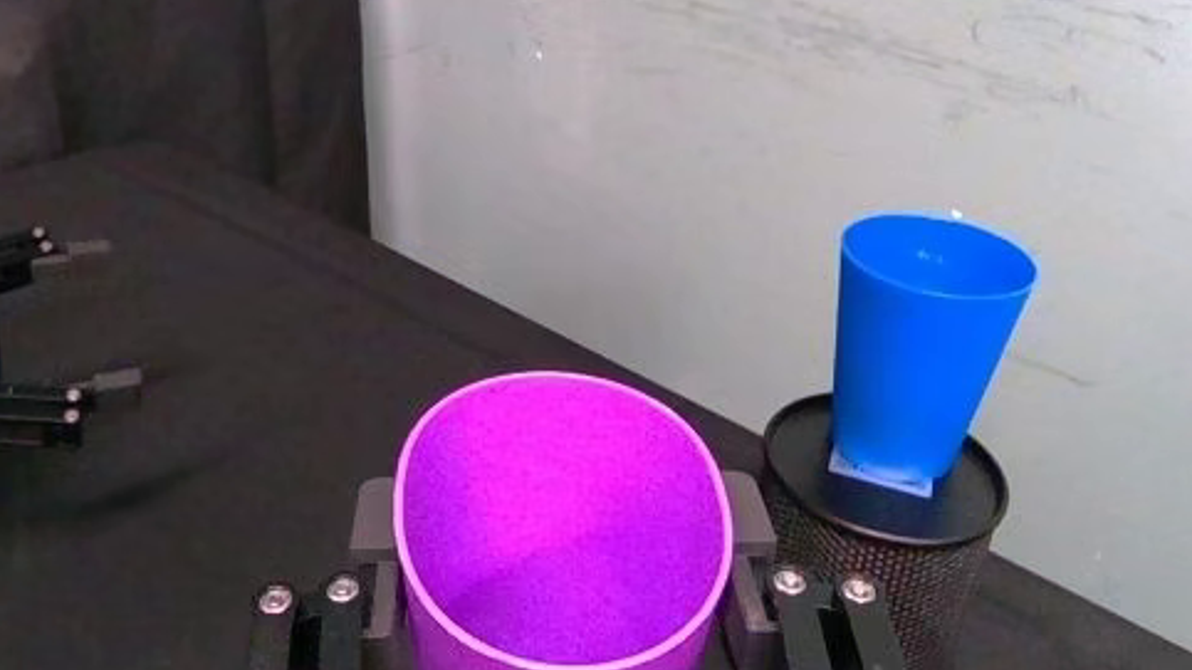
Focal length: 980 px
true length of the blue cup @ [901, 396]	10 centimetres.
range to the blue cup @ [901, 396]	33 centimetres.
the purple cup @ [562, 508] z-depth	17 centimetres.
